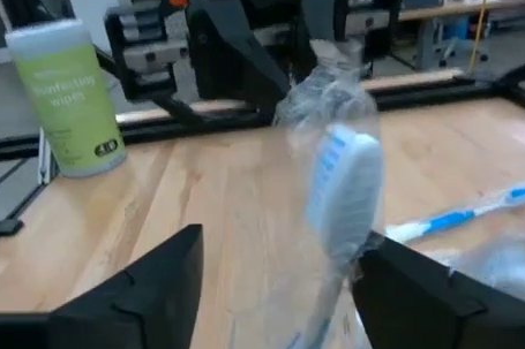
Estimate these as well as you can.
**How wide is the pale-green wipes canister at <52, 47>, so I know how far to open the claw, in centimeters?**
10.0 centimeters

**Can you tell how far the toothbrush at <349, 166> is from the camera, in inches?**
3.3 inches

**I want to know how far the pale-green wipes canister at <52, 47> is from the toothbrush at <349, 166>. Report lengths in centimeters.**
49.5 centimeters

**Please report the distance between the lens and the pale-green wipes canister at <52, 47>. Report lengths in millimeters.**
472 millimeters

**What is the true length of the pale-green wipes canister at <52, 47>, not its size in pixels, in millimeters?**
209 millimeters

